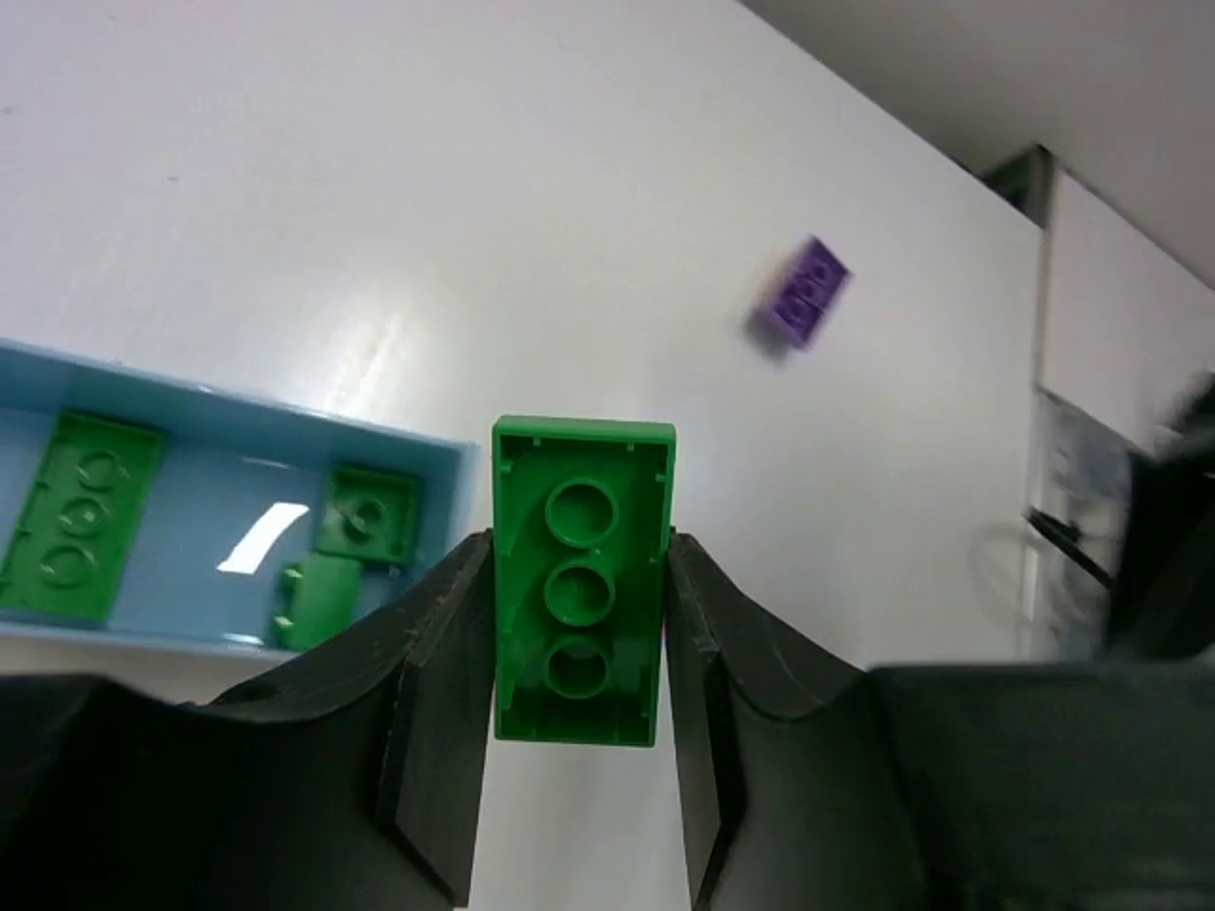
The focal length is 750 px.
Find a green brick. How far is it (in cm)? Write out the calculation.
Location: (581, 475)
Edge pixels: (568, 743), (585, 419)
Size in the image = √((585 - 568)² + (743 - 419)²) = 324 px
Physical size ≈ 6.4 cm
Depth = focal length × physical size / size in the image = 750 × 6.4 / 324 = 14.8 cm
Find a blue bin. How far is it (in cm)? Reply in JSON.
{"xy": [192, 475], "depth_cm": 26.6}
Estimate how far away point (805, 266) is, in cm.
40.6
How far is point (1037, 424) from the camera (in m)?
0.502
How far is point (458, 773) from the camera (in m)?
0.106
